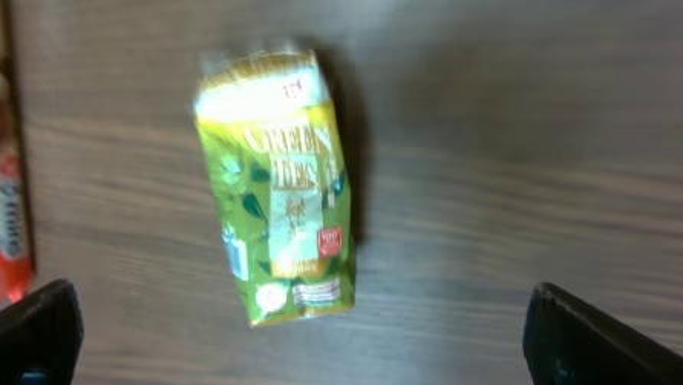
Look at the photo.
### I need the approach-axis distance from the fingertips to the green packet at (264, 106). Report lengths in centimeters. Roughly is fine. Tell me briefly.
Looks like 13 cm.

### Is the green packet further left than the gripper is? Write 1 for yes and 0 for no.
1

